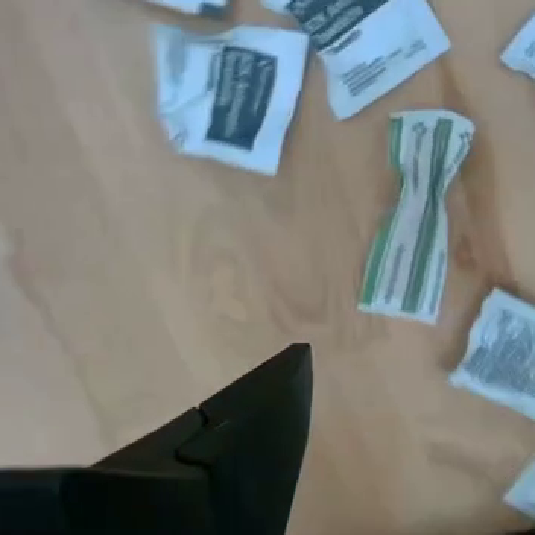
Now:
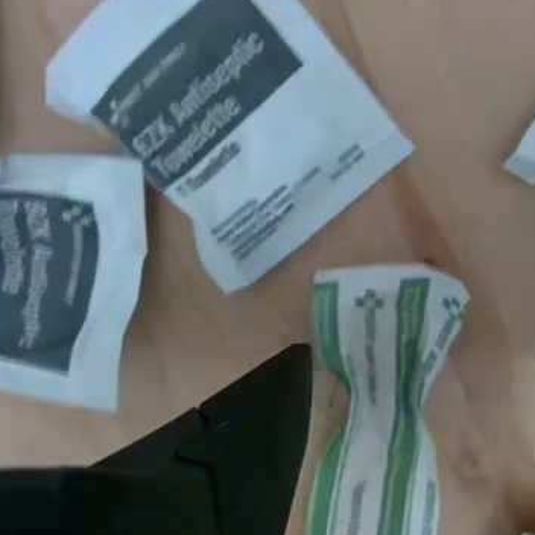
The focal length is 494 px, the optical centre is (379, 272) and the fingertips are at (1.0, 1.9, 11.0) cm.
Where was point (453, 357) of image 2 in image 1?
[463, 172]
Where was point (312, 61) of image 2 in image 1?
out of view
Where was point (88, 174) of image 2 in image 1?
[277, 40]
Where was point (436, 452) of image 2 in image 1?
[448, 232]
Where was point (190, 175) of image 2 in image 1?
[333, 45]
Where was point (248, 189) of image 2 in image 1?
[362, 56]
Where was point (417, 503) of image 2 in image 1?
[432, 265]
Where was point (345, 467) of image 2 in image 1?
[393, 234]
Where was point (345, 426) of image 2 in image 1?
[397, 205]
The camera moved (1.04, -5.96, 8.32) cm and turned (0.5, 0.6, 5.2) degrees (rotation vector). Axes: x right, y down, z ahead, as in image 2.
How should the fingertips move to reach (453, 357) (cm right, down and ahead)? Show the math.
Match in image 1: (463, 172)
Lens distortion: small
Without the rotation = (463, 172) rotated by (-0.5, -0.6, -5.2) degrees = (448, 170)
Disparity in y = 170 - 357 = -187 px
Pixels from centre = 170 - 272 = -102 px
Depth = (focal length · move down - pixels from centre · move ahead) / disparity = (494 · (-5.96) - (-102) · 8.32) / (-187) = (-2944.24 - (-848.64)) / (-187) = -2095.6 / (-187) = 11.2 cm
Right of the camera = (x - centre x) · depth / focal length = (453 - 379) · 11.2 / 494 = 1.7 cm
Down from the camera = (y - centre y) · depth / focal length = (357 - 272) · 11.2 / 494 = 1.9 cm
Offset = (right, down, depth) - fingertips = (1.7, 1.9, 11.2) - (1.0, 1.9, 11.0) = (0.7, 0.0, 0.2) cm
If I closed now, would that point be between the fingertips? yes
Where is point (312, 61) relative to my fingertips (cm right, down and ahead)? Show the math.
Match in image 1: out of view, so can't triangulate
Depth by eye ≈ 9.0 cm
Right of the camera = (x - centre x) · depth / focal length = (312 - 379) · 9.0 / 494 = -1.2 cm
Down from the camera = (y - centre y) · depth / focal length = (61 - 272) · 9.0 / 494 = -3.8 cm
Offset = (right, down, depth) - fingertips = (-1.2, -3.8, 9.0) - (1.0, 1.9, 11.0) = (-2.2, -5.7, -2.0) cm
If I closed now, would that point be between the fingertips? no
